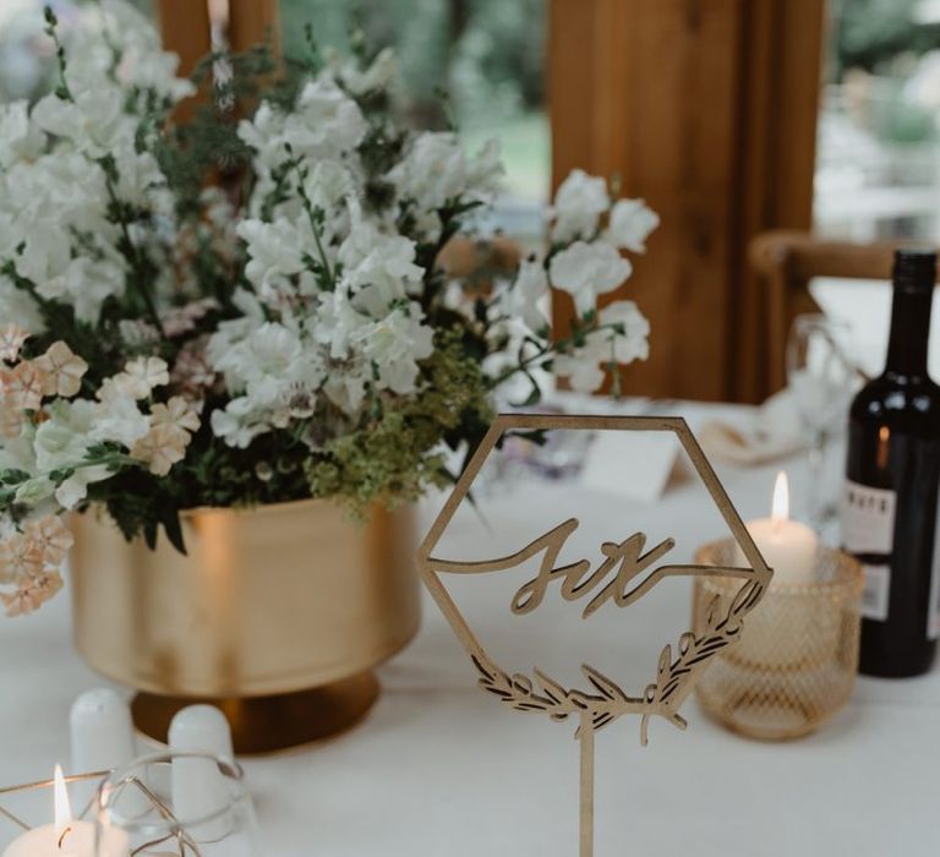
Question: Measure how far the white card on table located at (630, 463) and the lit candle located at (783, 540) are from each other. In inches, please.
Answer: 16.6

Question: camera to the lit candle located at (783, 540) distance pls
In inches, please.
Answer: 42.2

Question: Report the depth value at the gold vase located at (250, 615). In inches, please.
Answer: 39.9

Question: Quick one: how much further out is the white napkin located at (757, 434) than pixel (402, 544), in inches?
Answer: 22.0

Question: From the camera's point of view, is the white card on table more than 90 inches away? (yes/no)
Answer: no

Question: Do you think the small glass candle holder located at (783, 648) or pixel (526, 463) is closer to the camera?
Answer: small glass candle holder located at (783, 648)

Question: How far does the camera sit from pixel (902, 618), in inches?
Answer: 44.2

